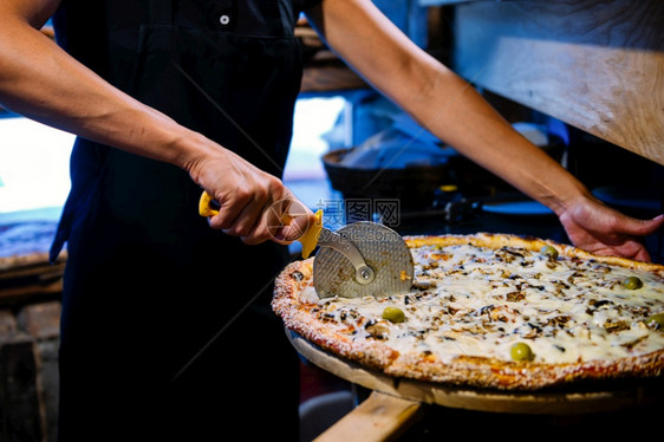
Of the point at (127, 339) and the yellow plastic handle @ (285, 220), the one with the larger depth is the point at (127, 339).
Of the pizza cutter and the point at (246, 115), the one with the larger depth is the point at (246, 115).
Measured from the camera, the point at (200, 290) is 1189mm away.
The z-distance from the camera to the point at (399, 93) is 1241mm.
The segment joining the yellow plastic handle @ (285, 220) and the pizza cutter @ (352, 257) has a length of 97mm.
